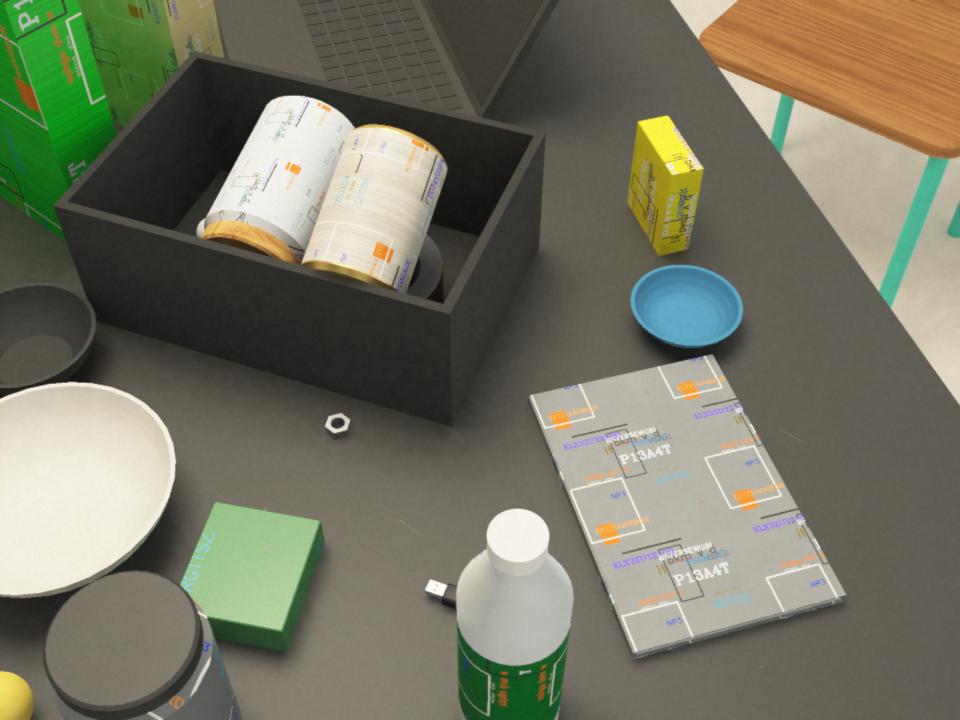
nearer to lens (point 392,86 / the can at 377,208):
The can at 377,208.
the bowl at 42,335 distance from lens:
89.7cm.
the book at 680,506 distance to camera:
79.0cm.
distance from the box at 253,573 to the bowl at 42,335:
29.6cm.
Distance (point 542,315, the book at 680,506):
20.5cm.
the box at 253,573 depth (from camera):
73.4cm.
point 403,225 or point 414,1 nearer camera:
Point 403,225.
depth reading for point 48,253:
96.2cm.
